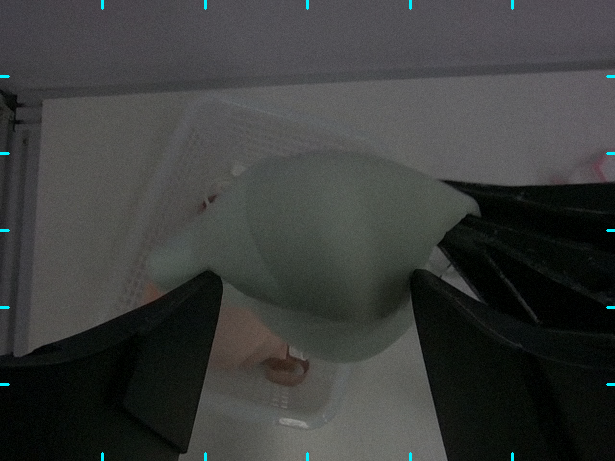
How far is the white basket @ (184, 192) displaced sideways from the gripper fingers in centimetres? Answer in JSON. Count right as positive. {"right_cm": -16.6}
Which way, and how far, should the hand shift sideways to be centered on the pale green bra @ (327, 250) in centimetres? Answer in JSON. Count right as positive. {"right_cm": 0.4}
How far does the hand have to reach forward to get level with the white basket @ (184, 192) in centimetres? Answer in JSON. {"answer_cm": 26.0}
